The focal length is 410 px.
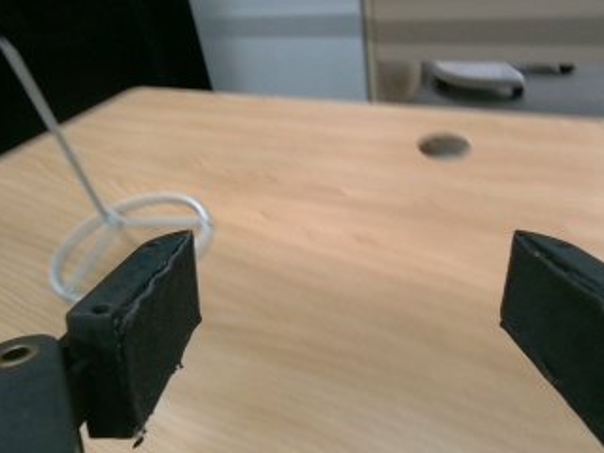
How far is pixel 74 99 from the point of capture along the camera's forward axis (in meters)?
1.313

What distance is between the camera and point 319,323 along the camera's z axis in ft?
0.858

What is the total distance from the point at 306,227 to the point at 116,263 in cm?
16.0

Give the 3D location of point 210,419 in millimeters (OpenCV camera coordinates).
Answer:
(-49, 105, 223)

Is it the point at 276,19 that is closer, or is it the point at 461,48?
the point at 461,48

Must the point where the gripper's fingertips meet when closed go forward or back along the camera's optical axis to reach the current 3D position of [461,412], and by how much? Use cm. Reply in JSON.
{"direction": "forward", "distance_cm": 9.2}

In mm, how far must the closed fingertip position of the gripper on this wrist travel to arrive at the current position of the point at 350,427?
136

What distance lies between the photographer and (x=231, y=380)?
240 mm

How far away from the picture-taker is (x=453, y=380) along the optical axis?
0.218 meters

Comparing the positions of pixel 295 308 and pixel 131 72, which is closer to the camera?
pixel 295 308

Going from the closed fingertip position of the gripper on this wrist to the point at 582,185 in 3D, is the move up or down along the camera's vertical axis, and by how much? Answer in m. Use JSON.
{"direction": "up", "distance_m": 0.039}

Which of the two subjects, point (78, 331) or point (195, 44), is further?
point (195, 44)

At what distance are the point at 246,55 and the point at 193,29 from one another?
234 mm

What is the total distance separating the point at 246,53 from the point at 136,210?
138.9 cm

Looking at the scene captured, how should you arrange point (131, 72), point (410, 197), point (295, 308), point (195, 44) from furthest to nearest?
point (195, 44) > point (131, 72) > point (410, 197) > point (295, 308)

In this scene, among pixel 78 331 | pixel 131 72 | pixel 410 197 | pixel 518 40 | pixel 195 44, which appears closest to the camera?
pixel 78 331

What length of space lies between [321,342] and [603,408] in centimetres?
19.1

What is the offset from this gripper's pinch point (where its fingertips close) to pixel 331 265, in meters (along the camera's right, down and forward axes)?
(0.009, 0.022, 0.188)

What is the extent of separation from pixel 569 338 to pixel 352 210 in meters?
0.276

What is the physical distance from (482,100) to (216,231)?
165.1 centimetres

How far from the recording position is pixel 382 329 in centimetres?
25.0

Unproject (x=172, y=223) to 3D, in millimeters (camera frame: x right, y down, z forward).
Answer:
(-116, -3, 374)

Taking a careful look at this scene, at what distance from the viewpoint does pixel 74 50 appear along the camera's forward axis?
127.4 cm

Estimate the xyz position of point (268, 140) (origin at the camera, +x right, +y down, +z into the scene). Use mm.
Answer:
(-38, -99, 476)

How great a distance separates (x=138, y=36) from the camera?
1.438 metres

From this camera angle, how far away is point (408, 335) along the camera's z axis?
0.244 m

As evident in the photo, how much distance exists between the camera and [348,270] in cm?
29.3
